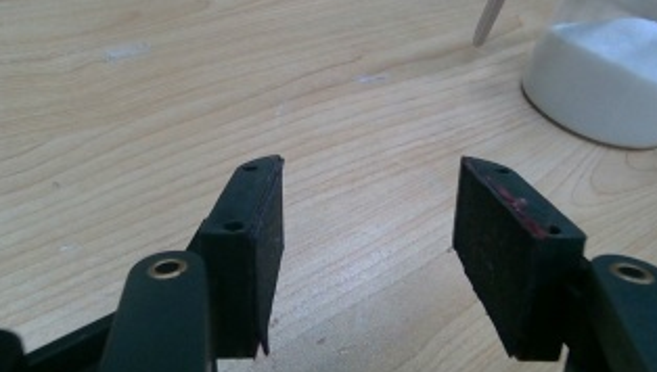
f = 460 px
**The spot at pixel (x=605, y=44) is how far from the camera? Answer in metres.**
Measured from the camera, the spot at pixel (x=605, y=44) is 0.190 m away.

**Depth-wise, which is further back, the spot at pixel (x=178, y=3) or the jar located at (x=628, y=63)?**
In terms of distance to the camera, between the spot at pixel (x=178, y=3) and the jar located at (x=628, y=63) the larger belongs to the spot at pixel (x=178, y=3).

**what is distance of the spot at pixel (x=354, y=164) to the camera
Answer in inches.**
The camera sees the spot at pixel (x=354, y=164) at a depth of 7.4 in.

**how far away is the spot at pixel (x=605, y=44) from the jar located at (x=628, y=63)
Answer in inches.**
As the crow flies, the jar located at (x=628, y=63) to the spot at pixel (x=605, y=44) is 0.5 in.

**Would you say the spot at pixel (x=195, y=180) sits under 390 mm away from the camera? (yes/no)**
yes

